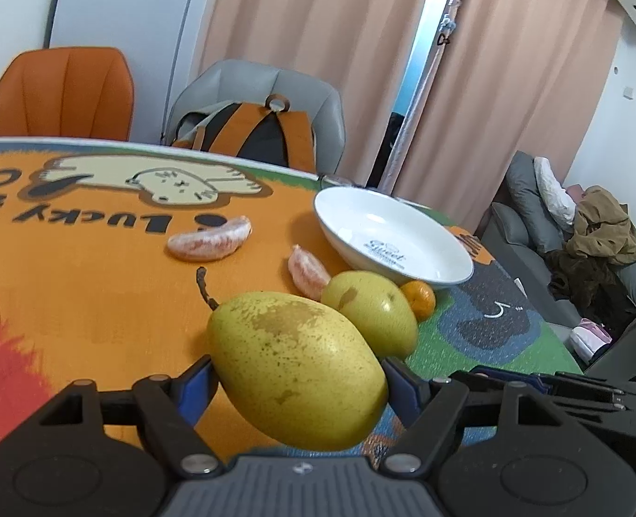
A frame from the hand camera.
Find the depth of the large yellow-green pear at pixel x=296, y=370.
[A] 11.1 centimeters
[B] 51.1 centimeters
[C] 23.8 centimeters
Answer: [A]
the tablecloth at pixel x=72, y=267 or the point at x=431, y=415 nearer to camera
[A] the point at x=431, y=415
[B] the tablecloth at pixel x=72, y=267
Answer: [A]
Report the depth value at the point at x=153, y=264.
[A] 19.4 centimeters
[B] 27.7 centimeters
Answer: [B]
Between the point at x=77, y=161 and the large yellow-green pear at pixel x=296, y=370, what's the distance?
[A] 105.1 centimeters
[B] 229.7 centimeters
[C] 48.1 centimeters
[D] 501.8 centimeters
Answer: [C]
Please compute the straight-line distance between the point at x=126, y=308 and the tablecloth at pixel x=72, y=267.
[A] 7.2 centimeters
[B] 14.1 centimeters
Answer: [A]
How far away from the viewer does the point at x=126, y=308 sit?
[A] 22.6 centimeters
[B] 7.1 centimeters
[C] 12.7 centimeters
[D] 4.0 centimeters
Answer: [A]
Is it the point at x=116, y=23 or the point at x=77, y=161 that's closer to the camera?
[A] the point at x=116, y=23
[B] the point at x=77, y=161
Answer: [B]
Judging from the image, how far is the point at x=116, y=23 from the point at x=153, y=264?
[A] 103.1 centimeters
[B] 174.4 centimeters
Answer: [A]
